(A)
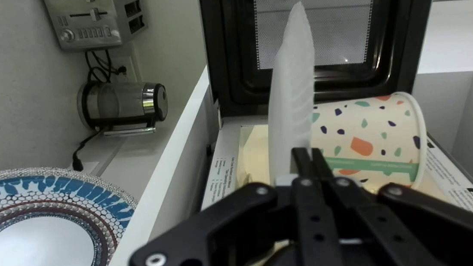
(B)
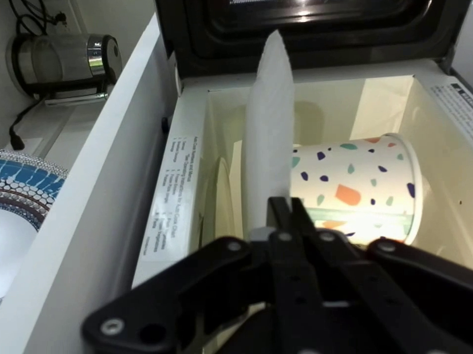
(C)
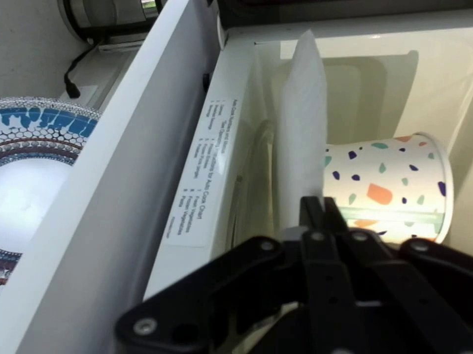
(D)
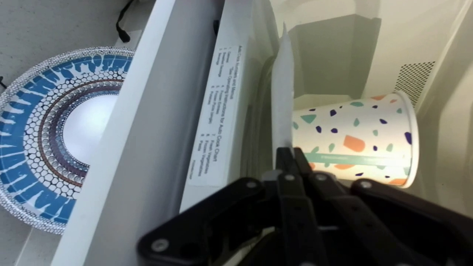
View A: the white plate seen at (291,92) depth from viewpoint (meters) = 0.18
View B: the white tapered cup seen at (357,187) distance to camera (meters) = 0.20
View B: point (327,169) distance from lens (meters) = 0.21
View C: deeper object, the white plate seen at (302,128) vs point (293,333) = white plate seen at (302,128)
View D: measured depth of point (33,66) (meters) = 0.60
